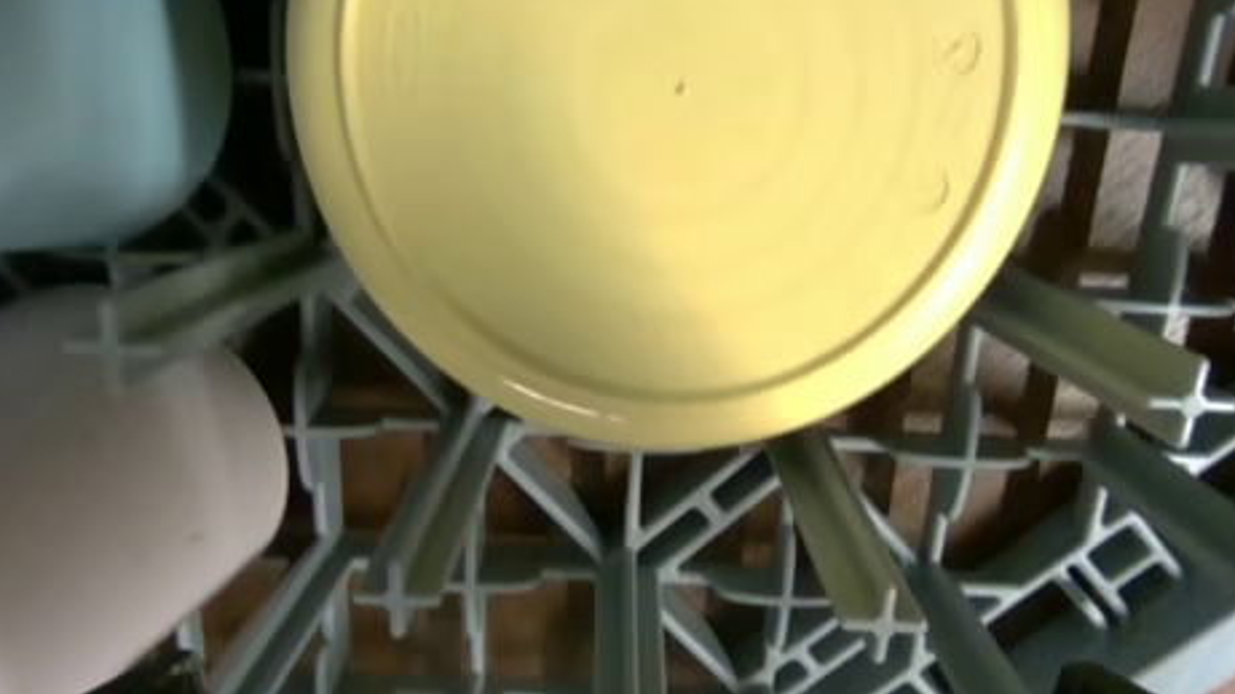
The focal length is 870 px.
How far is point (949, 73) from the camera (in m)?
0.11
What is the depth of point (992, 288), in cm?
17.9
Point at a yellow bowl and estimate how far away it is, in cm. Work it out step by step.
Location: (676, 119)
Endpoints: (312, 176), (1038, 176)
Size in pixels = 1038 - 312 = 726 px
True size: about 9.4 cm
Depth = focal length * true size / size in pixels = 870 * 9.4 / 726 = 11.3 cm
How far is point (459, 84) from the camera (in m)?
0.11
